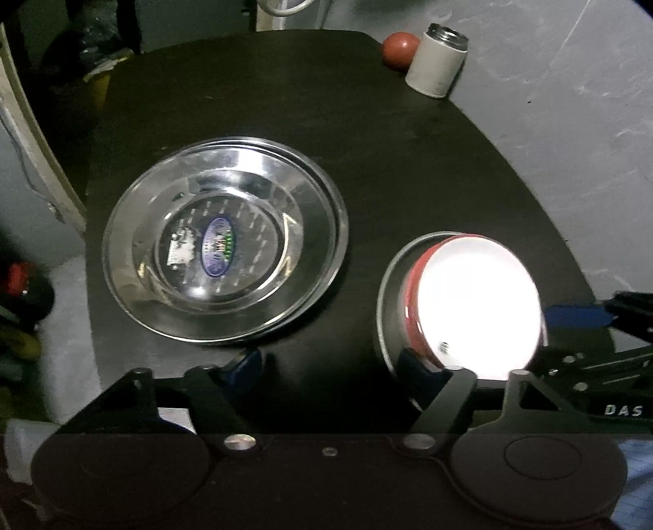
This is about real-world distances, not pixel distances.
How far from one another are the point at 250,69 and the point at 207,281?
0.315 m

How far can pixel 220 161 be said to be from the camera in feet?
0.699

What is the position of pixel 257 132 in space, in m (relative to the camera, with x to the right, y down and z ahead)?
(-0.071, -0.144, 0.268)

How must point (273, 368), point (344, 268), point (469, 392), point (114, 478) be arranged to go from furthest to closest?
point (344, 268) → point (273, 368) → point (469, 392) → point (114, 478)

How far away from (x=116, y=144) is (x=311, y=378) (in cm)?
29.8

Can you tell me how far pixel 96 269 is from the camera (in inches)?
7.22

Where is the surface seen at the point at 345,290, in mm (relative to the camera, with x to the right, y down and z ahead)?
(10, 8, 213)

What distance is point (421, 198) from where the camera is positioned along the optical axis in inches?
10.48

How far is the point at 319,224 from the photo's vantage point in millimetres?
203

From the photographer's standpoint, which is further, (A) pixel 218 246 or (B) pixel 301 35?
(B) pixel 301 35

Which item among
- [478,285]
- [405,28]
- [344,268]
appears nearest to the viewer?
[478,285]

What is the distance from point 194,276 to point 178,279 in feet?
0.039

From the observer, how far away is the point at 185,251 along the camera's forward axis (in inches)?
7.58

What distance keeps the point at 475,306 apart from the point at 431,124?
11.07 inches

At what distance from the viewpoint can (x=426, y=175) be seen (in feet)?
0.925

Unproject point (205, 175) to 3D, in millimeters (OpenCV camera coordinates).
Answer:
(-96, -80, 211)

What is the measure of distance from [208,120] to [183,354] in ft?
0.769

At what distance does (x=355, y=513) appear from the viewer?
40 mm

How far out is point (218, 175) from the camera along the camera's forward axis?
214 millimetres

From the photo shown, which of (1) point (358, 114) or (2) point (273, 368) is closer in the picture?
(2) point (273, 368)

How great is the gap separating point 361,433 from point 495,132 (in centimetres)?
39.8

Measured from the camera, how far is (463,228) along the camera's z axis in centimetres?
26.1

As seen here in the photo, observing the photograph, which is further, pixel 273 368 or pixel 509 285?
pixel 273 368
